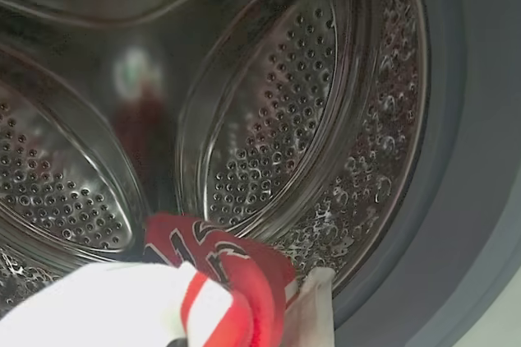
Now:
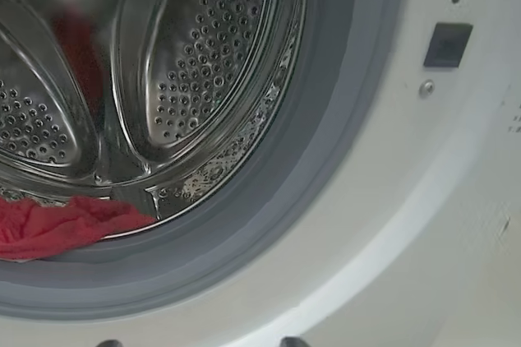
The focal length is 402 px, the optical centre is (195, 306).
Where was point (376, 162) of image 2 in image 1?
[504, 327]
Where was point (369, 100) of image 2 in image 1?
[507, 271]
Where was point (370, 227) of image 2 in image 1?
out of view
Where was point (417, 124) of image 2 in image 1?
out of view
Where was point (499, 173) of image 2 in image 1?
out of view
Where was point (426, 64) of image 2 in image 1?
out of view
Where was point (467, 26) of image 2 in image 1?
out of view
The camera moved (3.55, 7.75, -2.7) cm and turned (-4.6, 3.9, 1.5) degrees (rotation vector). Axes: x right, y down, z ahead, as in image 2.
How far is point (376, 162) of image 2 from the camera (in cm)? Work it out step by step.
Match in image 1: (504, 327)
Lens distortion: too large to triangulate
Depth by eye: about 24.1 cm
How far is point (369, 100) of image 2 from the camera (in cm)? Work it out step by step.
Match in image 1: (507, 271)
Lens distortion: too large to triangulate
Depth by eye: about 21.4 cm
